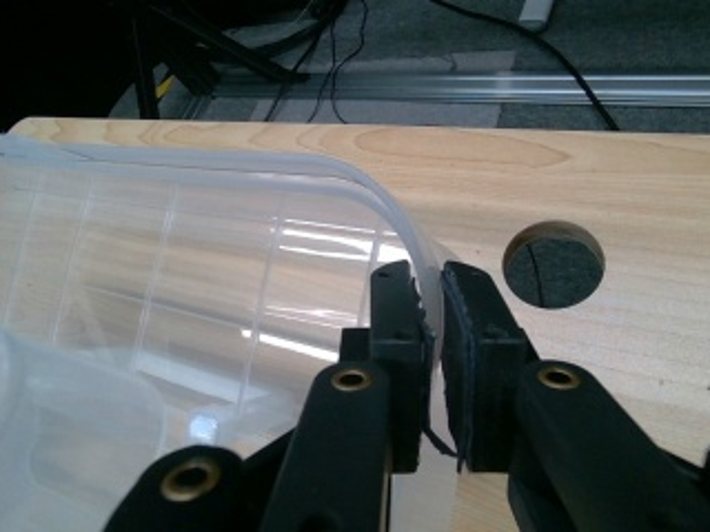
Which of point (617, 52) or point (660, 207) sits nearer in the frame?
point (660, 207)

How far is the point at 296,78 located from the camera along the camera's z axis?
1436 mm

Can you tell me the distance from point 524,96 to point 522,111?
0.137 ft

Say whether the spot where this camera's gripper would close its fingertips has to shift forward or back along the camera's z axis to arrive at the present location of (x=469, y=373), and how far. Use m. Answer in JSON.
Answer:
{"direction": "back", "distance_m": 0.037}

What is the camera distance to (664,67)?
986 millimetres

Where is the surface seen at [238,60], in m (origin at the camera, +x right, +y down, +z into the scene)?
(-0.325, -0.580, 1.381)

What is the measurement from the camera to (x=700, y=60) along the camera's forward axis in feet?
3.154

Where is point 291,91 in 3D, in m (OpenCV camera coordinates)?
(-0.182, -0.512, 1.429)

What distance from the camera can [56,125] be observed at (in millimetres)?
488

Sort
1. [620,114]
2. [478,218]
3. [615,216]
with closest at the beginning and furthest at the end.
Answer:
[615,216] < [478,218] < [620,114]

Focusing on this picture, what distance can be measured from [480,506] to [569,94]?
41.98 inches

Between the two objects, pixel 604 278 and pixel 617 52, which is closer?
pixel 604 278

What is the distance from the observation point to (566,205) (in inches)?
9.90

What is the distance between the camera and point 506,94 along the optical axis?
1.121 metres

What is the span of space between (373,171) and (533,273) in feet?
0.395

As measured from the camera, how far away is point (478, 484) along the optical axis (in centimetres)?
21.1

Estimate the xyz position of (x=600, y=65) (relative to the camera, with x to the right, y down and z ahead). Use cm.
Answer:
(55.6, -45.5, 104.9)

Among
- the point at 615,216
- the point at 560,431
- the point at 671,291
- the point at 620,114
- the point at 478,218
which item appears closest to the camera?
the point at 560,431

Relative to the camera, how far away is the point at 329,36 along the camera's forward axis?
1.466 m

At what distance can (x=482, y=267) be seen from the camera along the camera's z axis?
255 millimetres

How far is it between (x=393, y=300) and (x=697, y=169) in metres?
0.227

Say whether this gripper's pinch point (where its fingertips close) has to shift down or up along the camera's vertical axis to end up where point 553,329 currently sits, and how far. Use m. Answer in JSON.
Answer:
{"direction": "down", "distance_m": 0.024}

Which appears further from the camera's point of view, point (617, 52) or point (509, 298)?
point (617, 52)

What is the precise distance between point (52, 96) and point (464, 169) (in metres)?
1.361

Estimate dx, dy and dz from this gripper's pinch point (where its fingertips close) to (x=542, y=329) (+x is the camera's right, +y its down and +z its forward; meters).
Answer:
(0.075, 0.024, 0.117)

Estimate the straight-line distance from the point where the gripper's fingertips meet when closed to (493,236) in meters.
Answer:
0.161

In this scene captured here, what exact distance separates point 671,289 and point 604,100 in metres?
0.966
